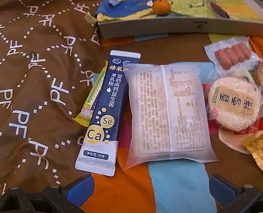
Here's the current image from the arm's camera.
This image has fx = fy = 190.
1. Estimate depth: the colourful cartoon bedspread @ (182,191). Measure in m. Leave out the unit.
0.167
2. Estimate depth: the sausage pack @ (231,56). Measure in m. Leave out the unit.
0.256
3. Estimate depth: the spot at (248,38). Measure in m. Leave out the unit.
0.265
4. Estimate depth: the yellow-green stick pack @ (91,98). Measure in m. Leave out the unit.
0.242
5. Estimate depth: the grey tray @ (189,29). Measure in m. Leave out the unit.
0.286
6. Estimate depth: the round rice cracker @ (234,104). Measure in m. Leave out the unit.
0.207
